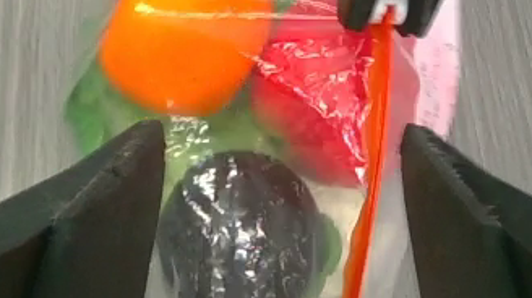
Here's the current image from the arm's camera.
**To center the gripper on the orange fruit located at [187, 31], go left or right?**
left

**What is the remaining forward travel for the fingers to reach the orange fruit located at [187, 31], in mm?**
approximately 70 mm

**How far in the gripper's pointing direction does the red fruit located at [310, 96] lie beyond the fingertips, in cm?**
approximately 4.5 cm

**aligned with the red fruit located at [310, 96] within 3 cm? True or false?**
false

